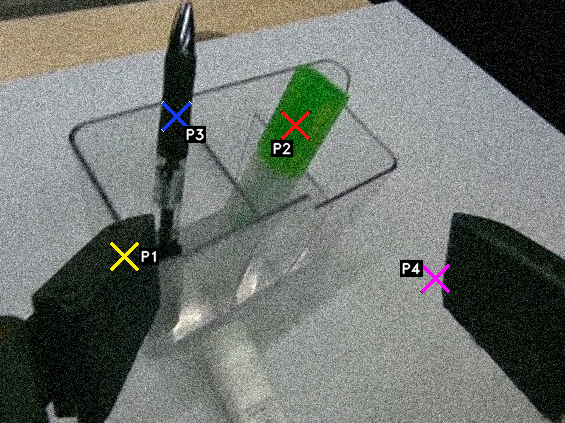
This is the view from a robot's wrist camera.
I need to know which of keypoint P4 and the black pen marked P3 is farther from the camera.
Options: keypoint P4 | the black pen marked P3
keypoint P4
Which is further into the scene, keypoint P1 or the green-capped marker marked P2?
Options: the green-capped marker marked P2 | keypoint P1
the green-capped marker marked P2
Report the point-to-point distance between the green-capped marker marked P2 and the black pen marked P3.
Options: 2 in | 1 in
2 in
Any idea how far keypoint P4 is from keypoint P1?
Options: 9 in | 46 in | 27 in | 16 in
9 in
